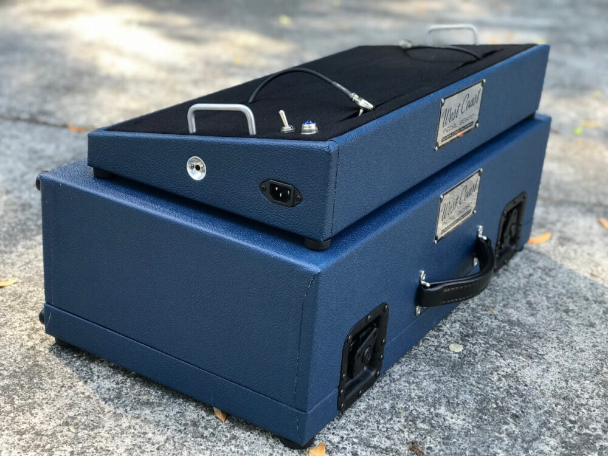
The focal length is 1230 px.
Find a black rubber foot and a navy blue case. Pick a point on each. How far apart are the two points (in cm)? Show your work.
Black rubber foot: at (295, 444), depth ≈ 153.1 cm
Navy blue case: at (259, 283), depth ≈ 146.1 cm
Difference across the image ≈ 20.9 cm
Depth difference = 153.1 − 146.1 = 7.0 cm
Total distance = √(difference across the image² + depth difference²) = √(20.9² + 7.0²) = 22.0 cm
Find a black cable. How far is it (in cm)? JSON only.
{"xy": [319, 75], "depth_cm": 155.2}
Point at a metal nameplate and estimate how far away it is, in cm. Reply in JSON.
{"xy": [457, 205], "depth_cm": 171.0}
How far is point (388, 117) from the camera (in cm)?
149.8
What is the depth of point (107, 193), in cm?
154.6
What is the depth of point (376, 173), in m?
1.504
